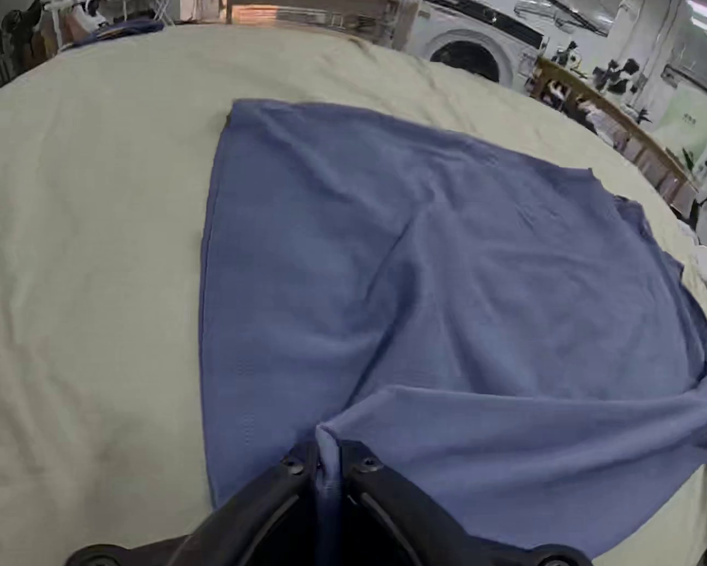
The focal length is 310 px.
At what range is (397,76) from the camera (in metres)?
0.45

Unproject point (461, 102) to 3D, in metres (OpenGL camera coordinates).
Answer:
(0.181, 0.296, -0.441)

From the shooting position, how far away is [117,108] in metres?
0.24

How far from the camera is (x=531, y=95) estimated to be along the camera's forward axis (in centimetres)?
125.5

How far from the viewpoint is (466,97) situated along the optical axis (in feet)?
1.55

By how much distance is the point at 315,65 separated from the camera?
1.303 feet

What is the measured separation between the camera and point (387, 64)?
0.50 m

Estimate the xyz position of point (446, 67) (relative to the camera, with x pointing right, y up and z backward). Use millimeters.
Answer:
(251, 559, -667)

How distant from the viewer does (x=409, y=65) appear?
555 mm

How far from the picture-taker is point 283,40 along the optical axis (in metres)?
0.51

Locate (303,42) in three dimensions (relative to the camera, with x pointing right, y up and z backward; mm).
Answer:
(-90, 510, -526)

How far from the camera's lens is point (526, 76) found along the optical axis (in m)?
1.13
